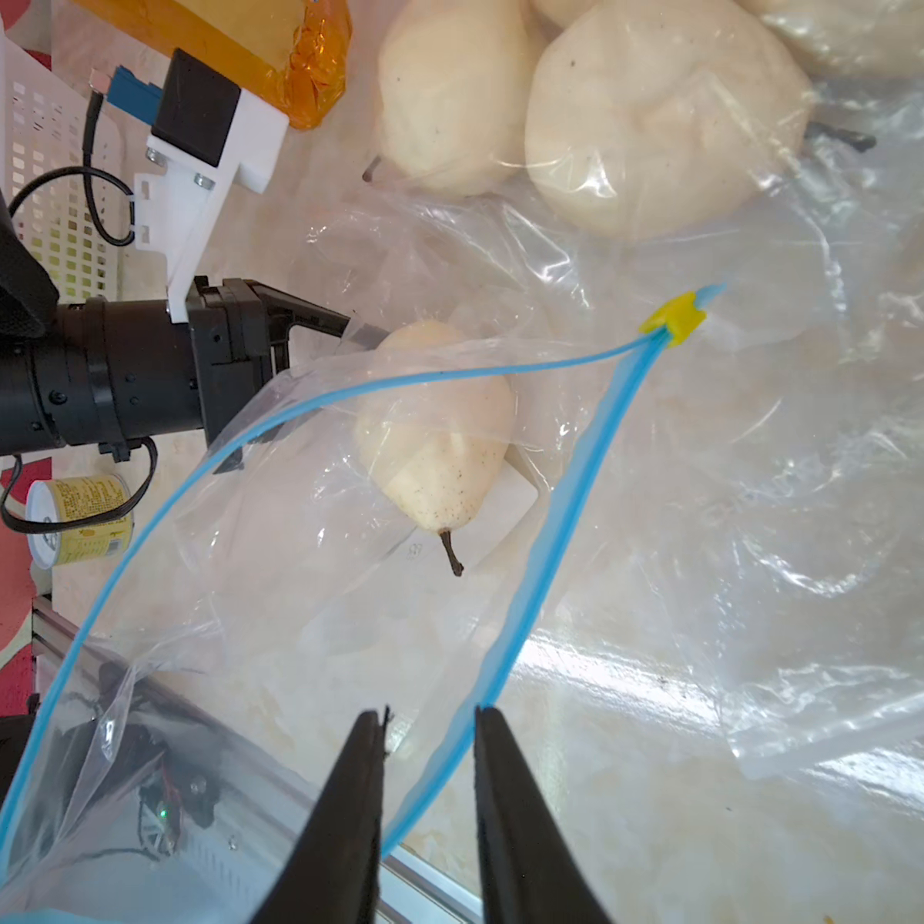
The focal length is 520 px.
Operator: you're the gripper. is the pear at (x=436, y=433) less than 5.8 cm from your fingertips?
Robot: no
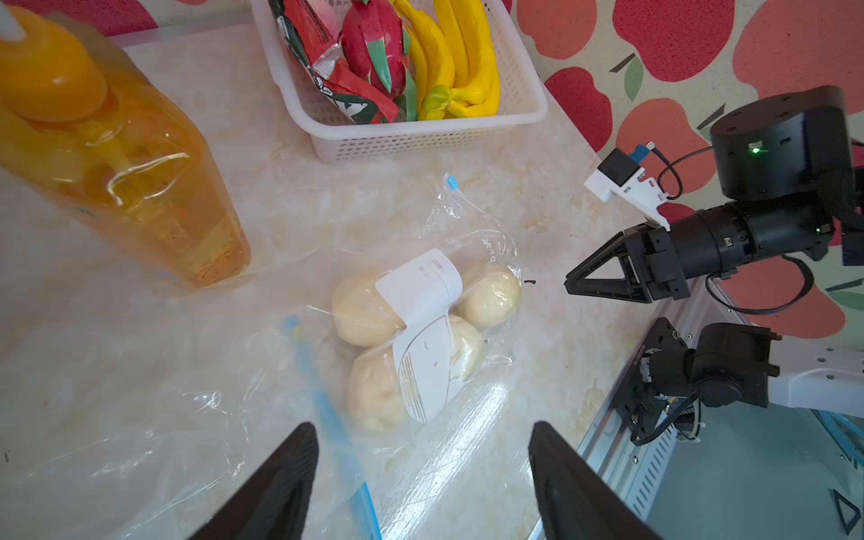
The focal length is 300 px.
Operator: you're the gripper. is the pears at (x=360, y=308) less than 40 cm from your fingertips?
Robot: yes
